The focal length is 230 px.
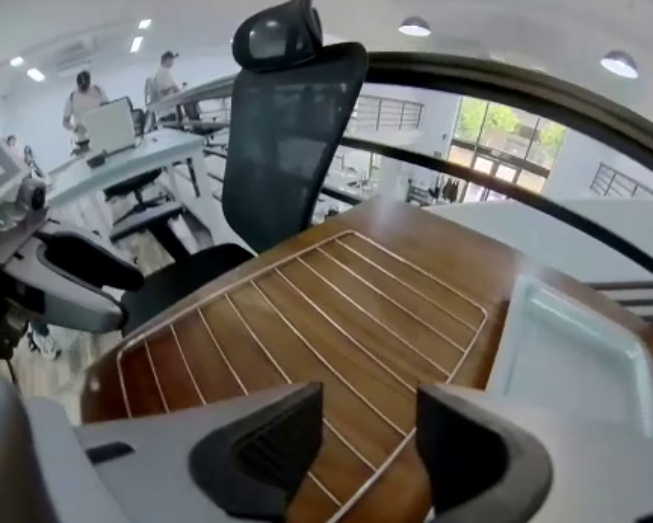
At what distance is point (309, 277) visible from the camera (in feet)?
0.830

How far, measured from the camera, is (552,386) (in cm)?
12.7

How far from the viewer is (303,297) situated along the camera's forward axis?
0.757ft

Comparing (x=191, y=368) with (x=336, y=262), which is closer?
(x=191, y=368)

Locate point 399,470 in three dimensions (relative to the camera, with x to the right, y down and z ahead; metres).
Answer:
(0.040, 0.132, 0.107)

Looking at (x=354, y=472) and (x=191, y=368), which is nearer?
(x=354, y=472)

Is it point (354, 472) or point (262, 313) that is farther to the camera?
point (262, 313)

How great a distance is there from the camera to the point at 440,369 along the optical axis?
0.159 meters

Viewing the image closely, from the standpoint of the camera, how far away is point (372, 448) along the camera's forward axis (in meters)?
0.121

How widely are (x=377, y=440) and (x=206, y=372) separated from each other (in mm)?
143

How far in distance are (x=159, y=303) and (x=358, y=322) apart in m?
0.624

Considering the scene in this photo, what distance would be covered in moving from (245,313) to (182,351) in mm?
68

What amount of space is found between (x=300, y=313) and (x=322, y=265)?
7.2cm

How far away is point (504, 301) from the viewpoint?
0.677ft

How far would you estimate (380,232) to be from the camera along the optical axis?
320 mm

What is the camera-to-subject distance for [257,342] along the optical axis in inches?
7.62

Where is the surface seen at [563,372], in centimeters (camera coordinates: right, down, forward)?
(22.1, 10.8, 13.2)

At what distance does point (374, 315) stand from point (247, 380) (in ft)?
0.405

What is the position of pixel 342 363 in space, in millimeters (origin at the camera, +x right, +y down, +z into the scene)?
(11, 81, 172)

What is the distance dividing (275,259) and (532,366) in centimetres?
30.0

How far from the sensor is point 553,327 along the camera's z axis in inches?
6.79
